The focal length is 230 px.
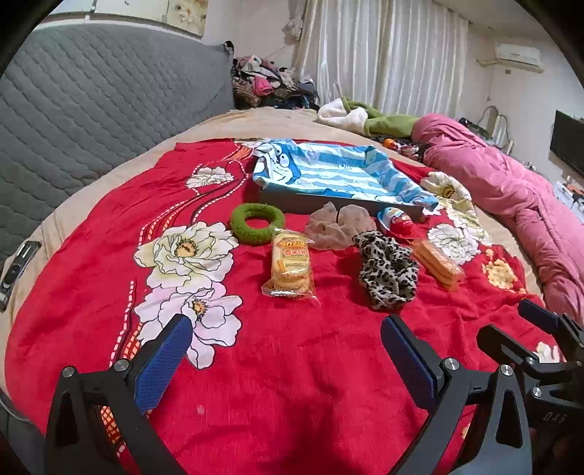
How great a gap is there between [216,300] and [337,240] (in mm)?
159

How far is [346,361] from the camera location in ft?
0.54

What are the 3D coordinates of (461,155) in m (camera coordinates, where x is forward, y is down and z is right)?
(0.600, -0.354, 0.646)

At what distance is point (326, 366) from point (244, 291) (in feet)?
0.35

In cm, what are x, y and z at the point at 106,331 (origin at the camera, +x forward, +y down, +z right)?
(14.7, 7.5, -16.8)

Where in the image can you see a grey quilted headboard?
(91,109)

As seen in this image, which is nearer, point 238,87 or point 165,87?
point 165,87

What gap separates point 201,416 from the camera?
0.12m

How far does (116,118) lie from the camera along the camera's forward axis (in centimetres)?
46.7

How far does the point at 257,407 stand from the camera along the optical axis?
0.14 m

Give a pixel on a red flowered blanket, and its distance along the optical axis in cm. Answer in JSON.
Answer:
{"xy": [292, 346], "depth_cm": 17.7}

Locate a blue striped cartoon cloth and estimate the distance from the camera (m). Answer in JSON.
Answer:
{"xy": [339, 175], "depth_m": 0.492}

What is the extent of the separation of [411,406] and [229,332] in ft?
0.56

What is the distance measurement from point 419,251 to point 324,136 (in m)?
0.75

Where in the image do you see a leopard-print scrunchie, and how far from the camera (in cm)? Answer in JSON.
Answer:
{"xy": [386, 274], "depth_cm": 20.2}

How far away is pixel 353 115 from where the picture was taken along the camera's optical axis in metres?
1.01

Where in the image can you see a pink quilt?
[511, 190]

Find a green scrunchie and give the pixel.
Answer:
(257, 223)

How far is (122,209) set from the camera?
11.83 inches

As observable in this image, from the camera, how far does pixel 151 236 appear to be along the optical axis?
258mm

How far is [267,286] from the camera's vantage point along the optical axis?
0.701 feet

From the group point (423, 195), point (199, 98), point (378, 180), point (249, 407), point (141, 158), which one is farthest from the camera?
point (199, 98)

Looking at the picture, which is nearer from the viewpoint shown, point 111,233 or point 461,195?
point 111,233
